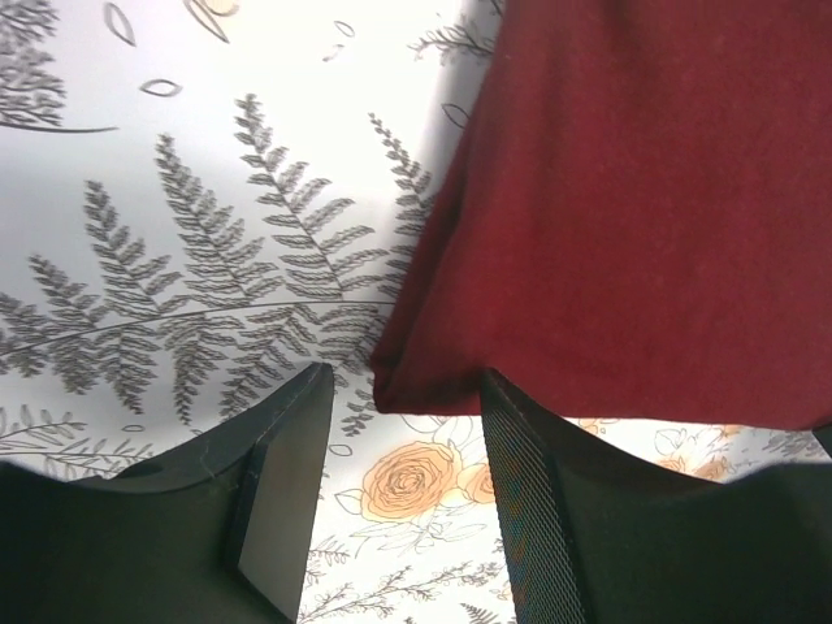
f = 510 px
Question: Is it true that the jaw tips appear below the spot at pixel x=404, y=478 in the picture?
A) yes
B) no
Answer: B

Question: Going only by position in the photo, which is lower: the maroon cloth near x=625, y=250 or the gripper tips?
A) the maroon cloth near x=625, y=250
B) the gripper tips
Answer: B

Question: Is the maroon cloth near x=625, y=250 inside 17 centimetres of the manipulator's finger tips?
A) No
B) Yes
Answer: B

